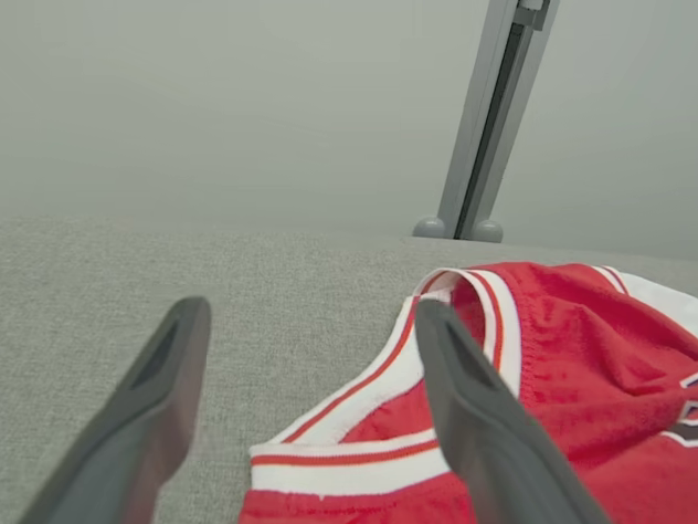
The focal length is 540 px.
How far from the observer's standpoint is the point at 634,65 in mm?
615

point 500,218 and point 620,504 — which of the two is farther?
point 500,218

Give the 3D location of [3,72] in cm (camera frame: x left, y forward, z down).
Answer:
(37.3, 56.7, -20.6)

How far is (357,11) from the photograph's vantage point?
0.56 m

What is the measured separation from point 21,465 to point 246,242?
0.649 feet

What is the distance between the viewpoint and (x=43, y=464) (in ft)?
0.61

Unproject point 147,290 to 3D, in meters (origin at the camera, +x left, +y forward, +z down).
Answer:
(0.108, 0.285, 0.015)

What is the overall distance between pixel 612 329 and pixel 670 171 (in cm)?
55.8

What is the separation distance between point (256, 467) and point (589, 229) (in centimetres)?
65.6

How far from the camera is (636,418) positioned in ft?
0.62

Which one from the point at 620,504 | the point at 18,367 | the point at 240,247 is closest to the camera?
the point at 620,504

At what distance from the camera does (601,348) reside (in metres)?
0.23

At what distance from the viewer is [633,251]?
749mm

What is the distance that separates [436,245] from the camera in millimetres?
386

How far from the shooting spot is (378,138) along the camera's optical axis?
63.7 cm

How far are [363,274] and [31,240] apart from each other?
0.21 meters

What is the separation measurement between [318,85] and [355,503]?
20.01 inches

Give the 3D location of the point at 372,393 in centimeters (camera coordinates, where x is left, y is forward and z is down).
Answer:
(-1.0, 21.6, 5.3)

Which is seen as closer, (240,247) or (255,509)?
(255,509)

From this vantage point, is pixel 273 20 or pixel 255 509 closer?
pixel 255 509

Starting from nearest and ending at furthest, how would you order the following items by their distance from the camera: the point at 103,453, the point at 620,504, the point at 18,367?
the point at 103,453, the point at 620,504, the point at 18,367

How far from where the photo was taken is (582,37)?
59.7 cm

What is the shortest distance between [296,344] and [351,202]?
0.44m
